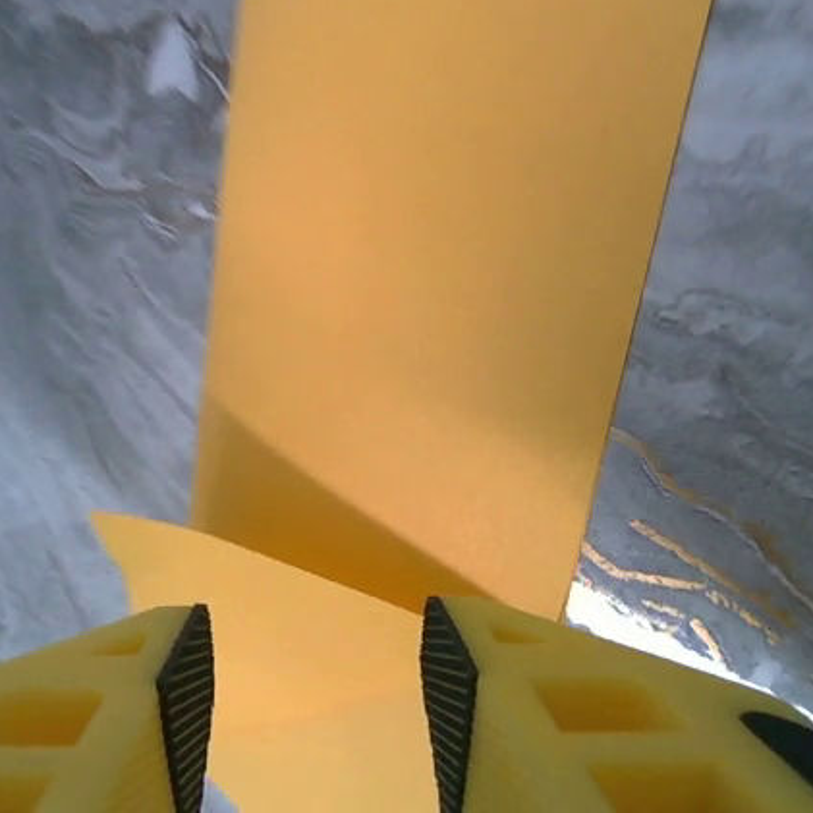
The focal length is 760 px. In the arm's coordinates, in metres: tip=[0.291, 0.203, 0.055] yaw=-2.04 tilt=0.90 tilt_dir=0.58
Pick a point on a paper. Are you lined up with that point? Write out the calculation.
Paper: pixel (452, 255)
Where the gripper would land if it went straight down: (512, 557)
Error right in the picture ≈ -0.010 m
Error up in the picture ≈ 0.050 m
Picture right, in the arm's axes = (cos(yaw), sin(yaw)) = (cos(-2.04), sin(-2.04)) = (-0.452, -0.892)
Picture up, in the arm's axes = (-sin(yaw), cos(yaw)) = (0.892, -0.452)
Move = error right * picture right + error up * picture up = -0.010 * (-0.452, -0.892) + 0.050 * (0.892, -0.452) = (0.049, -0.014) m
New position = tip + move = (0.291, 0.203) + (0.049, -0.014) = (0.340, 0.189) m
Length of the move = sqrt(0.049^2 + (-0.014)^2) = 0.051 m
Lined up (within 0.02 m)? 0.051 >= 0.02, so no
